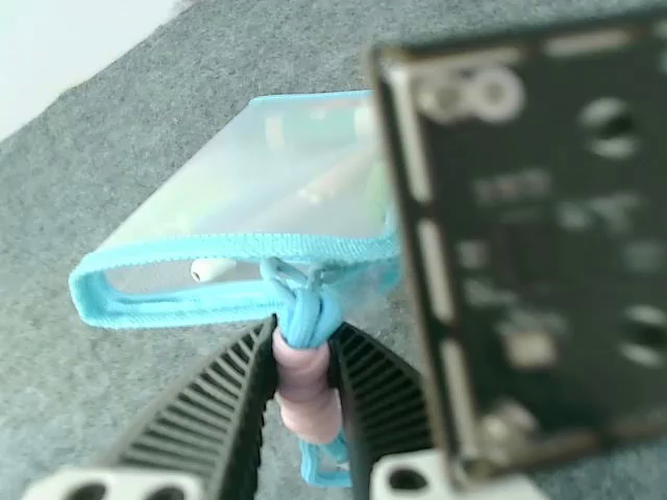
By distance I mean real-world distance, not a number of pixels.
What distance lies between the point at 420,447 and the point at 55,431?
0.310 meters

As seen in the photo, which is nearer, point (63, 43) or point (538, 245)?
point (538, 245)

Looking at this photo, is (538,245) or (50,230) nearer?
(538,245)

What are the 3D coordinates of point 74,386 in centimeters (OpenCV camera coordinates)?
(-17.1, 8.8, 31.2)

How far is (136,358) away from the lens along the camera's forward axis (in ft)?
0.998

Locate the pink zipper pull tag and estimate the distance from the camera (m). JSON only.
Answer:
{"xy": [304, 391], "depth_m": 0.118}

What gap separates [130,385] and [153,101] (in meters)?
0.218

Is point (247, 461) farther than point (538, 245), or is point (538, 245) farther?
point (247, 461)

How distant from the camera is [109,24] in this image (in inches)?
14.88

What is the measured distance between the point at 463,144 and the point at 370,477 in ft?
0.175

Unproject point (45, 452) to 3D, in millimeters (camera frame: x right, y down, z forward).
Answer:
(-186, 129, 305)

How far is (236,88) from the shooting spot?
351 millimetres

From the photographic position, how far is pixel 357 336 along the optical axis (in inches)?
4.59

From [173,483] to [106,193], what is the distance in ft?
1.088

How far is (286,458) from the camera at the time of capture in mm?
245

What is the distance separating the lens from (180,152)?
34.7 centimetres

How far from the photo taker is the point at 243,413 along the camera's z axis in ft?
0.294

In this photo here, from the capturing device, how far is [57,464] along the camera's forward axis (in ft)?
0.979
